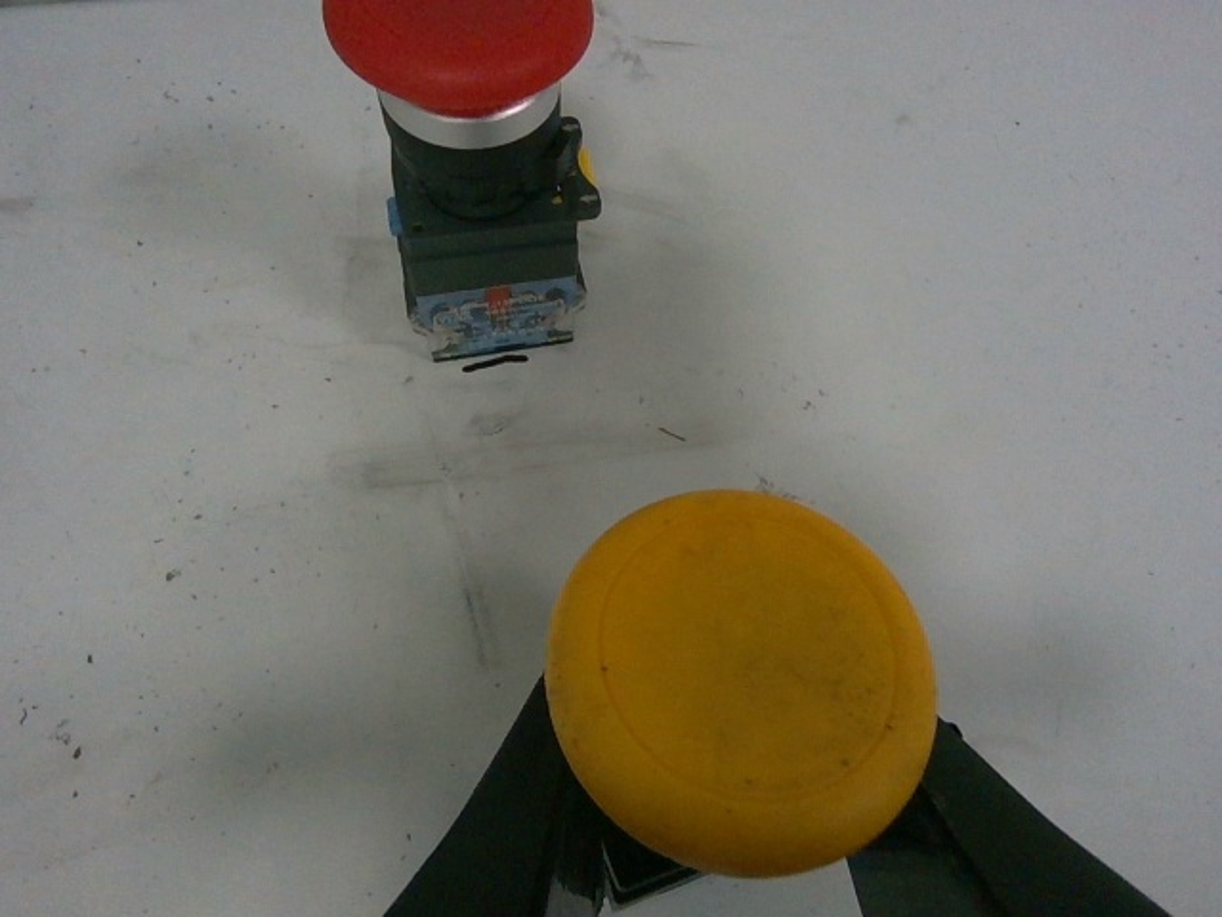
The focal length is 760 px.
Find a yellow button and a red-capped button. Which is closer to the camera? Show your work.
Yellow button: pixel (739, 667), depth ≈ 6.8 cm
Red-capped button: pixel (464, 58), depth ≈ 10.6 cm
Comparison: 6.8 < 10.6
Closer: yellow button
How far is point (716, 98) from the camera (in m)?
0.21
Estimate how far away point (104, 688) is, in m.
0.14
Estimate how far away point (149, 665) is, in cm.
14.0
